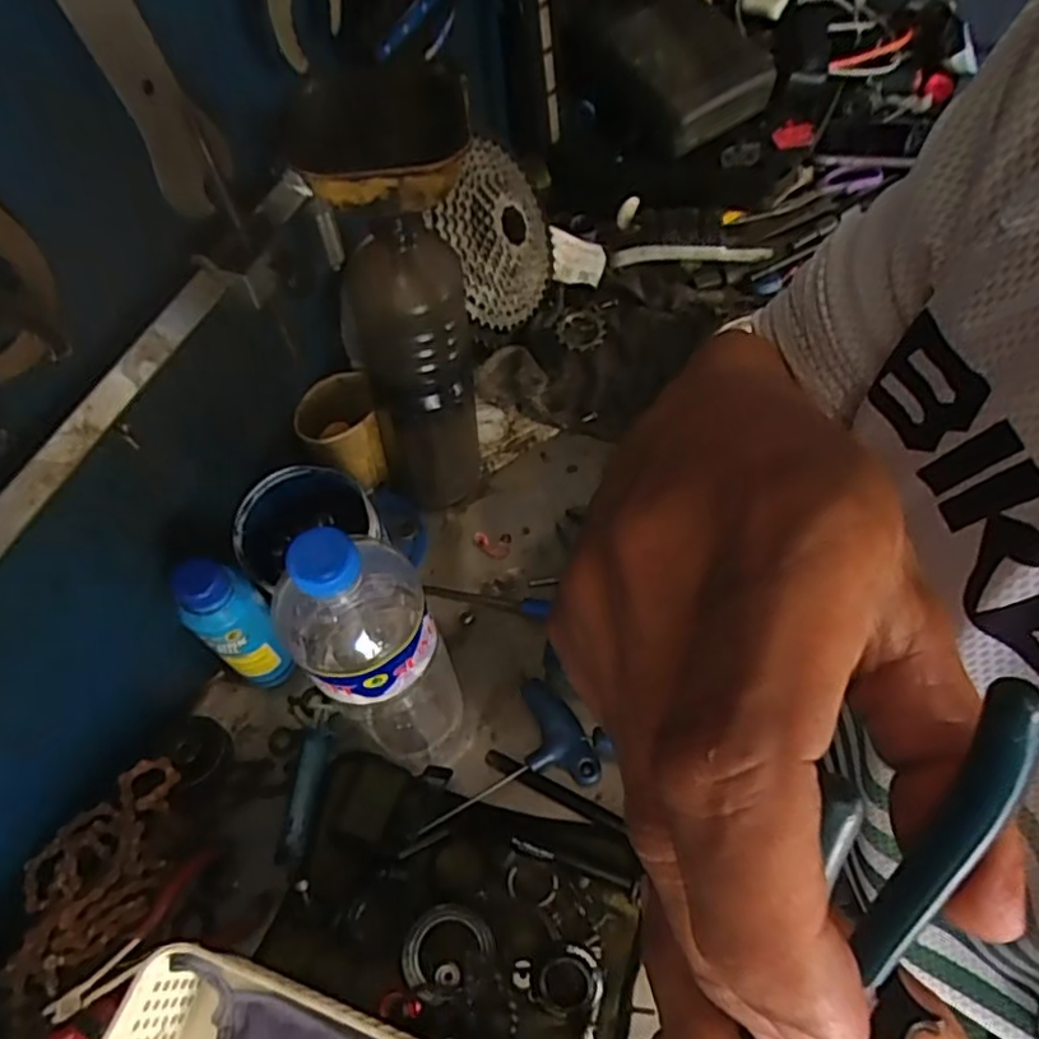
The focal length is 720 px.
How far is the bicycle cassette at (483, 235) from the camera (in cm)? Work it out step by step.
Endpoints: (464, 156), (534, 315)
Actual span: about 16.5 cm
Span in pixels = sqrt((534 - 464)^2 + (315 - 156)^2) = 174 px
Distance = focal length * actual span / span in pixels = 720 * 16.5 / 174 = 68.3 cm
